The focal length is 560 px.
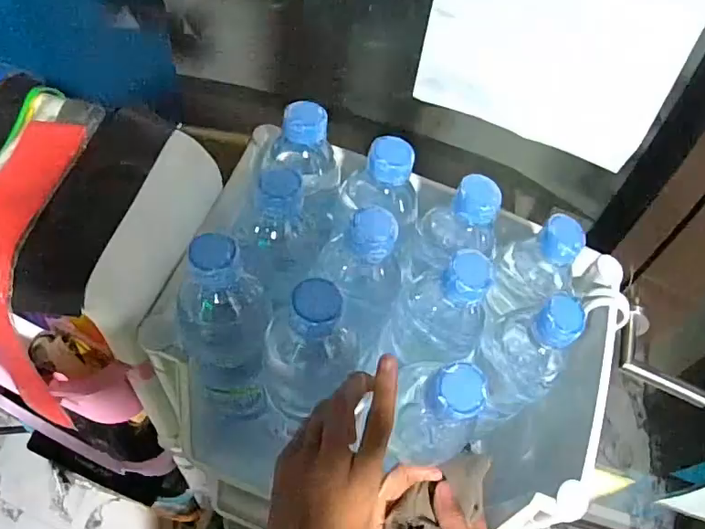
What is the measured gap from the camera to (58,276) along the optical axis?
0.325m

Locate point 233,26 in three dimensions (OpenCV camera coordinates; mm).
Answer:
(-402, -911, 1964)

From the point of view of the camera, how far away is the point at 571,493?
0.342 meters

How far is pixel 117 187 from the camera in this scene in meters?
0.362

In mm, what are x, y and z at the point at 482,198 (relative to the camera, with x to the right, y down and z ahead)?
(91, -47, 383)

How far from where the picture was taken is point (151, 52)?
0.901m

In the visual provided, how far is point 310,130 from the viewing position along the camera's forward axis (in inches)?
15.45

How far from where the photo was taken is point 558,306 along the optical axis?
1.116 feet

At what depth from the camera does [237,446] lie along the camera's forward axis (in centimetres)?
45.7

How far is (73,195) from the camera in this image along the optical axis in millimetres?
350

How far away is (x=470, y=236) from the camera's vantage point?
0.418m
